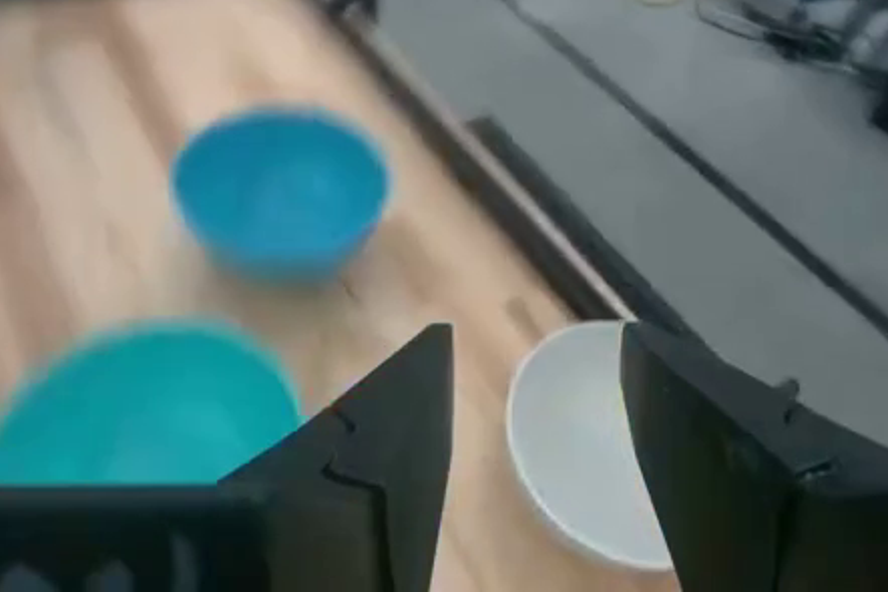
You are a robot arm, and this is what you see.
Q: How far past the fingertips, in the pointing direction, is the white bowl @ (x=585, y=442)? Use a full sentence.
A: Ignoring sideways offset, the white bowl @ (x=585, y=442) is ahead of the fingertips along the tool axis by 10.0 in.
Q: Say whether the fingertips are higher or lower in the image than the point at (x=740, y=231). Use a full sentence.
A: The fingertips are lower in the image.
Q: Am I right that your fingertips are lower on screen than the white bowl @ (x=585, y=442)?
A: No.
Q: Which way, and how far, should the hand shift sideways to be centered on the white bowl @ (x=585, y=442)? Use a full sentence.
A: Compared with the fingertips, the white bowl @ (x=585, y=442) sits off to the side by 2.4 in to the right.
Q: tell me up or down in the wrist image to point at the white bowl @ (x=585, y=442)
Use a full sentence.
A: To point straight at the white bowl @ (x=585, y=442), the robot's hand shifts in its camera picture down.
